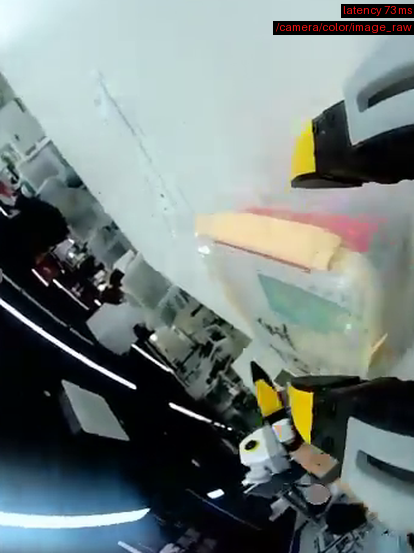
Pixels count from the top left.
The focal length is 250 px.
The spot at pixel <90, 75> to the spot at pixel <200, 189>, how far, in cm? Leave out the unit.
24.3

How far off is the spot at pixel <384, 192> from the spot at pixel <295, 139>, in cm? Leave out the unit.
7.9

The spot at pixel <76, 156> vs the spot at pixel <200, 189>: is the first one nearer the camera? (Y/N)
N

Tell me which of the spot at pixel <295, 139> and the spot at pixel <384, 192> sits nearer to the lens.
spot at pixel <384, 192>

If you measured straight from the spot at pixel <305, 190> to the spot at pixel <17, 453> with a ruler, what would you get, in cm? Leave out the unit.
282.4

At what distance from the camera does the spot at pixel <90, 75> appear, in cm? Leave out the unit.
25.2

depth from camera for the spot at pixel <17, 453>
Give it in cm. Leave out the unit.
145.0

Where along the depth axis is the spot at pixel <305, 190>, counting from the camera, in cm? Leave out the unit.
20.9

